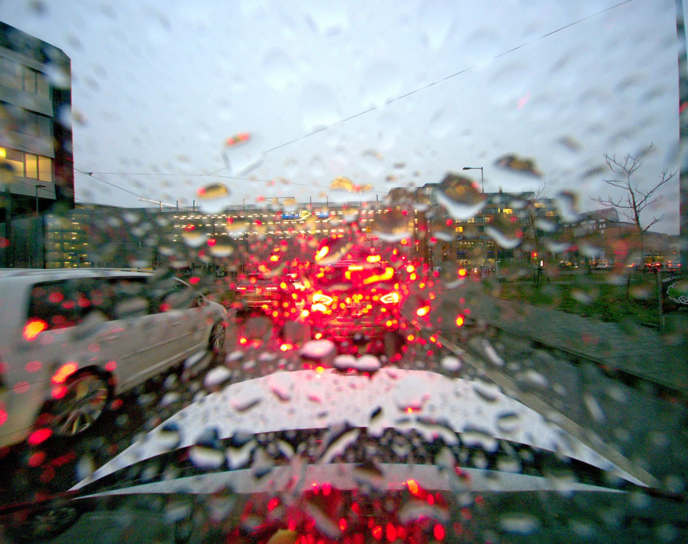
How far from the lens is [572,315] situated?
709 cm

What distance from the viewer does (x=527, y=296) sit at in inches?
455

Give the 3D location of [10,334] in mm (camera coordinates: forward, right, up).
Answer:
(1992, -2620, -490)

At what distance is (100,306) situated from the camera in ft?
9.10

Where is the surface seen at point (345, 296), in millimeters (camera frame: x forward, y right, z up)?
(4836, -70, -485)

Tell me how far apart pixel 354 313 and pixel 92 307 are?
3493 millimetres

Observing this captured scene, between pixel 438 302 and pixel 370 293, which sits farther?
pixel 438 302

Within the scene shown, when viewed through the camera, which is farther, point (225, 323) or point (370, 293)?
point (225, 323)

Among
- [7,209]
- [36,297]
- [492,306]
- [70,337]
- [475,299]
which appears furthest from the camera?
[7,209]

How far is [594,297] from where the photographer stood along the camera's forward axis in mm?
9768

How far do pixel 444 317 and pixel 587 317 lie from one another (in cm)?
355

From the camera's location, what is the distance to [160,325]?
3.49m

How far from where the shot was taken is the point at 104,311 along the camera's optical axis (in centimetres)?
280

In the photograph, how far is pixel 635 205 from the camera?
8.42 meters

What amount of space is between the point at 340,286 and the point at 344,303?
32cm

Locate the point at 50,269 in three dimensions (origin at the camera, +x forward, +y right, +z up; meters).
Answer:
(2.61, -3.02, 0.01)

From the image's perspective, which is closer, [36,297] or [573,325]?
[36,297]

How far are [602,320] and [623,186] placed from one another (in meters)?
5.38

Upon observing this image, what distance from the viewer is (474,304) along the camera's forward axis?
1003cm

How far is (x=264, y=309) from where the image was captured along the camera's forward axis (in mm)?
9958

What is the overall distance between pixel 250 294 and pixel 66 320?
7619mm

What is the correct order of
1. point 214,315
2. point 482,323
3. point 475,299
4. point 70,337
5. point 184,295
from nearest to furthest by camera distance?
point 70,337, point 184,295, point 214,315, point 482,323, point 475,299

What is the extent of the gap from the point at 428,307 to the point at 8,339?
33.1ft
